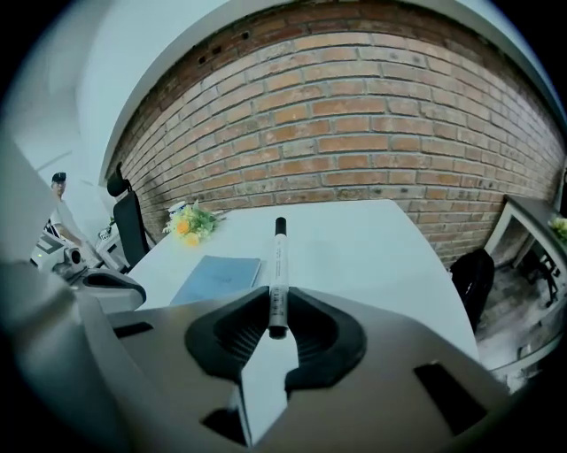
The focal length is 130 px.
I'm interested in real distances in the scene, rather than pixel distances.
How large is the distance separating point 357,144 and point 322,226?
0.30 m

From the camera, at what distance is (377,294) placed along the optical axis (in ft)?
0.49

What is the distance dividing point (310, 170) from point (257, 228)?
0.28 m

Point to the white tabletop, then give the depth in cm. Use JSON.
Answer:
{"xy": [372, 257], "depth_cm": 20.2}

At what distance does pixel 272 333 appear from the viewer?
9.3 centimetres

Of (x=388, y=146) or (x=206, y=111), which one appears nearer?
(x=388, y=146)

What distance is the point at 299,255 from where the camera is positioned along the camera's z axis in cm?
24.7

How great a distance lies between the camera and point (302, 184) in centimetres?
48.9

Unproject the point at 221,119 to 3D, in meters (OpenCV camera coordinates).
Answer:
(-0.231, -0.399, 0.415)

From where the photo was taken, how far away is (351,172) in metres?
0.42

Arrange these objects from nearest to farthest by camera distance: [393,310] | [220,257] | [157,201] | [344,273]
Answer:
1. [393,310]
2. [344,273]
3. [220,257]
4. [157,201]

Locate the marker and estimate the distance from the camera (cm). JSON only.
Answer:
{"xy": [277, 265], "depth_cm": 12.6}

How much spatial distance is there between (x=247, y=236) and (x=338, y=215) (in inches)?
9.38

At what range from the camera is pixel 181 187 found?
2.181 ft

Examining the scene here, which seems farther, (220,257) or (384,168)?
(384,168)

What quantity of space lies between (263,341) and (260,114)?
578 mm

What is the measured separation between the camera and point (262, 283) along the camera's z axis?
211 millimetres

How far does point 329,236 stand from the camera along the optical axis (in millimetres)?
270

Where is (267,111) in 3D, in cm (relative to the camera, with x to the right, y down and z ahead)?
(-4.7, -37.6, 37.0)
